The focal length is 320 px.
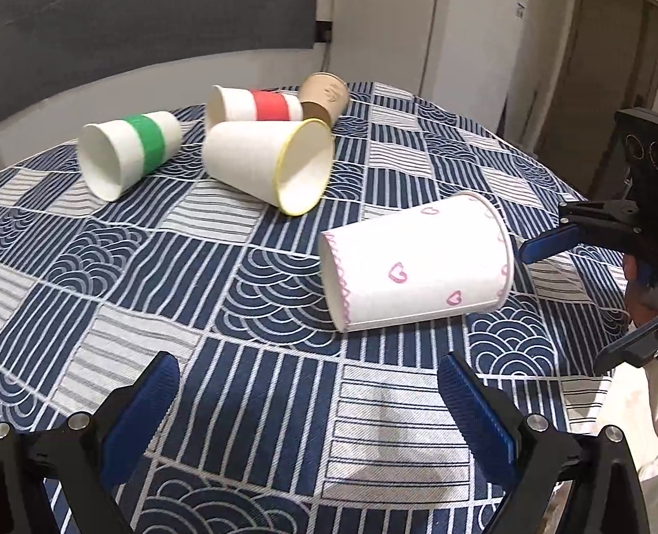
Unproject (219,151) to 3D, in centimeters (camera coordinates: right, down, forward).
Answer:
(-8.3, -9.0, 22.5)

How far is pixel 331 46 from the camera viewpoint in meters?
0.980

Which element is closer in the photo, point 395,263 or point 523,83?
point 395,263

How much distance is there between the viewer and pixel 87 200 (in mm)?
228

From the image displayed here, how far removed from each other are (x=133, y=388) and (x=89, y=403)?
82mm

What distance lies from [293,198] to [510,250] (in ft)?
0.520

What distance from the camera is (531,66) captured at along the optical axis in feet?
5.017

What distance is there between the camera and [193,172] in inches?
10.82

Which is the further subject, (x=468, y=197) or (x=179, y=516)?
(x=468, y=197)

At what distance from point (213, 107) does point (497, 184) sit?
33.3 cm

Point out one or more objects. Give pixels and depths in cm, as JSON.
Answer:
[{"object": "blue patterned tablecloth", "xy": [204, 290], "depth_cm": 18.1}, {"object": "white fridge", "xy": [422, 15], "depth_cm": 63.9}]

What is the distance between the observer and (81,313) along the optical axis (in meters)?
0.153

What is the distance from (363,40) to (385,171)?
84.0 centimetres

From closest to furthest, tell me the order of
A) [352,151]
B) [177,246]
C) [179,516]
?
[179,516] → [177,246] → [352,151]

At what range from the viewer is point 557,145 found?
1.999 metres

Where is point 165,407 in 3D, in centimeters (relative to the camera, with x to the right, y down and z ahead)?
(-5.5, 4.8, 9.1)

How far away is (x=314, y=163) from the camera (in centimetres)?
25.0

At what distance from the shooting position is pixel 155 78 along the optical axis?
740 mm
